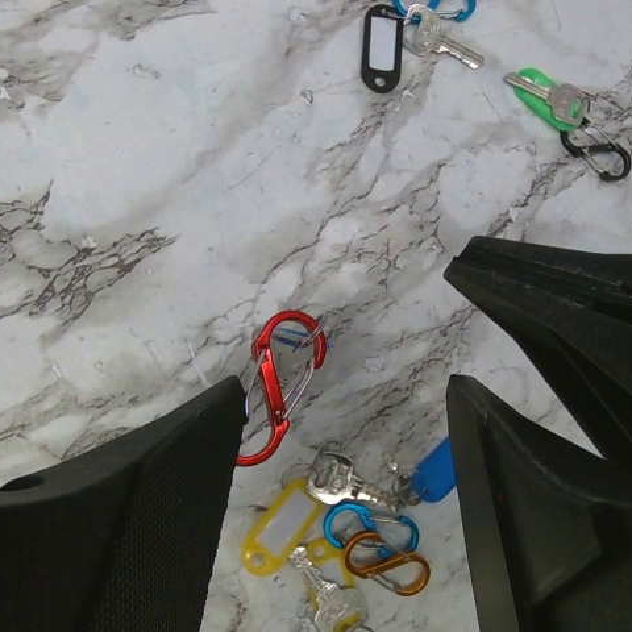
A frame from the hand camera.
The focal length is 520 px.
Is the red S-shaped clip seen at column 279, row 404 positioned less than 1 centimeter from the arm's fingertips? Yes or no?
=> no
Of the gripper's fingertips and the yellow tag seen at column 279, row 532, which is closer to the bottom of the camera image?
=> the yellow tag seen at column 279, row 532
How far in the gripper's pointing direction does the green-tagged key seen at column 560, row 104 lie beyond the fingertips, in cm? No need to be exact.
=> 22
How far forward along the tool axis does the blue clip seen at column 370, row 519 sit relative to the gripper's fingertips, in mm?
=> 8
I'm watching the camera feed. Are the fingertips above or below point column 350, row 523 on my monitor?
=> above
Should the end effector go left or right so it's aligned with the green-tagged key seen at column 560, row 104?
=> right
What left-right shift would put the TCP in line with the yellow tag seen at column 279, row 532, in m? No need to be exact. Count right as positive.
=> -0.04
